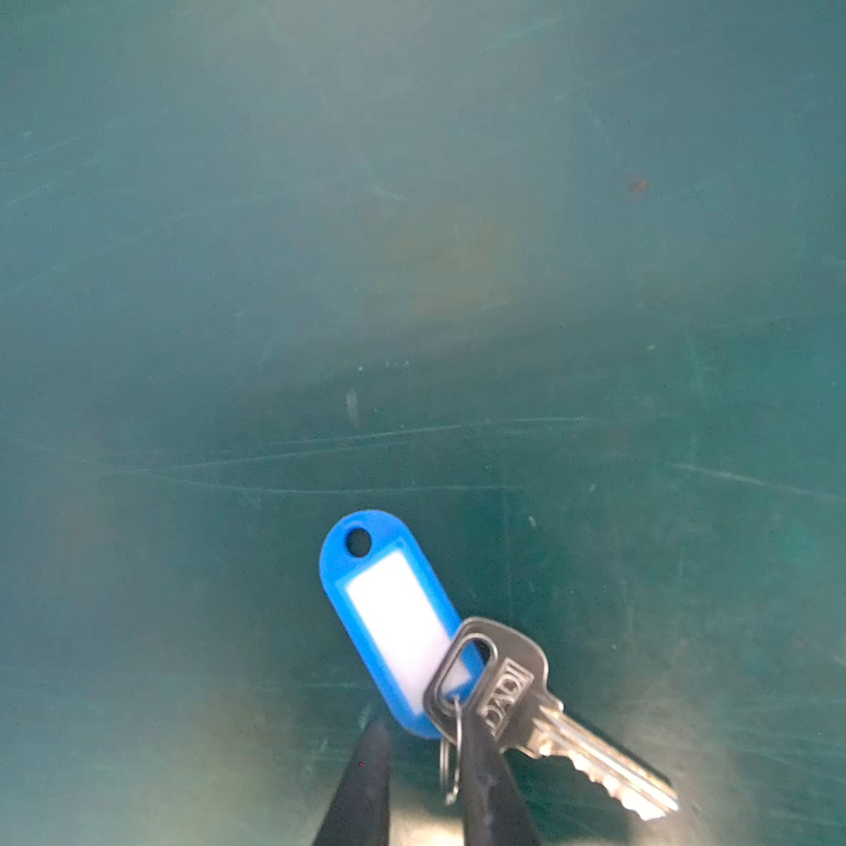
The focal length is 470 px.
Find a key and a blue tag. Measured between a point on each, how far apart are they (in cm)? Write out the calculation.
Key: at (526, 720), depth: about 9.6 cm
Blue tag: at (400, 618), depth: about 10.0 cm
Gap in the image plane: about 3.2 cm
Depth gap = 10.0 - 9.6 = 0.4 cm
Total distance = sqrt(gap in the image plane^2 + depth gap^2) = sqrt(3.2^2 + 0.4^2) = 3.2 cm
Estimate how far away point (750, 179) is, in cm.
9.9
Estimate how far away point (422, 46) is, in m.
0.111
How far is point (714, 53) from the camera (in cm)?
10.1
